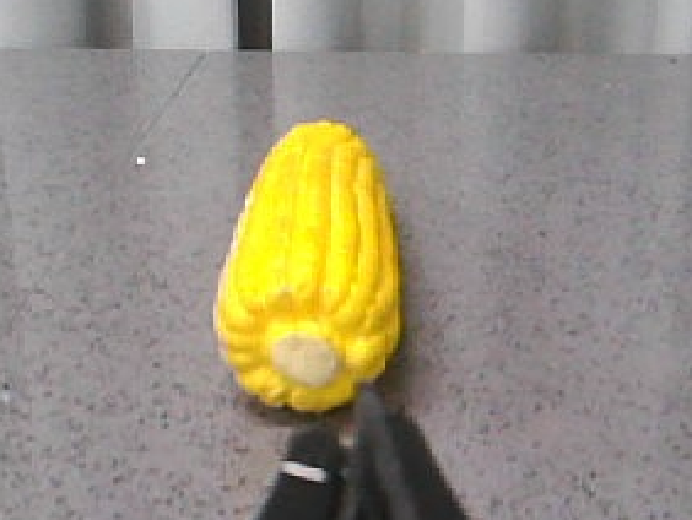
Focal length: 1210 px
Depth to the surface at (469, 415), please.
It's roughly 33.3 centimetres from the lens.

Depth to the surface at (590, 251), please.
It's roughly 43.6 centimetres from the lens.

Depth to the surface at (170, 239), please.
It's roughly 44.8 centimetres from the lens.

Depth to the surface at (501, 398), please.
It's roughly 34.1 centimetres from the lens.

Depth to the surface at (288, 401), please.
It's roughly 32.5 centimetres from the lens.

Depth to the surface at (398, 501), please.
It's roughly 9.7 centimetres from the lens.

